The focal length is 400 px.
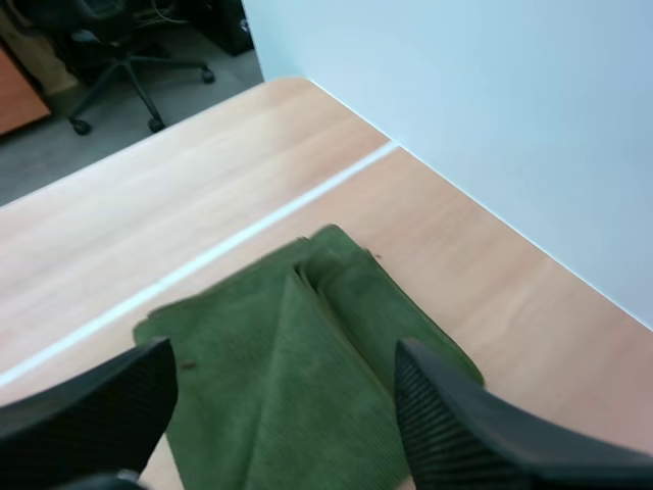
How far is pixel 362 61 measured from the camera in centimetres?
41.8

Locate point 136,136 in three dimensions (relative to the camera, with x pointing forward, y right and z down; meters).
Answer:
(1.659, -0.822, -0.474)

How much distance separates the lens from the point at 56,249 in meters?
0.402

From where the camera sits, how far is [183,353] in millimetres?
306

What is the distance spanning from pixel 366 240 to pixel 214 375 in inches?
6.97

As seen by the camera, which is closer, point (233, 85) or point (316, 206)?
point (316, 206)

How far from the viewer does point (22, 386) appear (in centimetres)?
31.9

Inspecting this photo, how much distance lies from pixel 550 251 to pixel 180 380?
1.060 ft

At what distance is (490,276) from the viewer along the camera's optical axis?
34.1 centimetres

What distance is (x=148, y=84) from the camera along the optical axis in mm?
1894

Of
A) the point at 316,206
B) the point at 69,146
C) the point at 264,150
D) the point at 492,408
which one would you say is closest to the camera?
the point at 492,408

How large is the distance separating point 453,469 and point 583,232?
294 mm

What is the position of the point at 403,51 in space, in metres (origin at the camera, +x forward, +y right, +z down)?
(0.357, 0.066, -0.179)

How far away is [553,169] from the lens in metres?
0.294

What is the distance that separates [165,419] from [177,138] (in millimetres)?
451

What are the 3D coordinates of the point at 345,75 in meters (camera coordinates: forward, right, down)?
(0.461, 0.017, -0.203)

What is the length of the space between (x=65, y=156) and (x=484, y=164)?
180.5cm

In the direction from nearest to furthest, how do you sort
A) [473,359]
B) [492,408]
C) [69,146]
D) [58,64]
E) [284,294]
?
[492,408]
[473,359]
[284,294]
[69,146]
[58,64]

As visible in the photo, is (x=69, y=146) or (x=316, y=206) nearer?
(x=316, y=206)

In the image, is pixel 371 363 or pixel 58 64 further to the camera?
pixel 58 64

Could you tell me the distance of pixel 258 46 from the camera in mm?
616

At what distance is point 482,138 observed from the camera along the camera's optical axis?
0.337m

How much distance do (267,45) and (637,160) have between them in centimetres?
51.5
